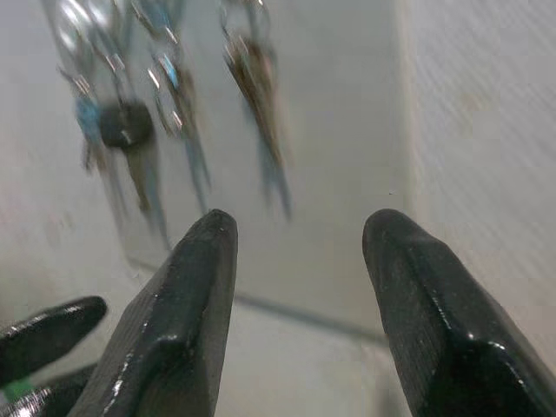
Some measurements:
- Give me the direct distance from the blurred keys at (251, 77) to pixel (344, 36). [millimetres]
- 52 mm
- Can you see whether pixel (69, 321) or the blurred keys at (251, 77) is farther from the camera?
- pixel (69, 321)
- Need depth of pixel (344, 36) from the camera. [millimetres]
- 142 mm
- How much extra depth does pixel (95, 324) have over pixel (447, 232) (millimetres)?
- 73 mm
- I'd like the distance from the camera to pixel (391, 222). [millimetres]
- 91 mm
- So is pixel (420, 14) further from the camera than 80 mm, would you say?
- yes
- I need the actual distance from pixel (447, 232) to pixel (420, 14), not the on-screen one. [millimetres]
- 83 mm
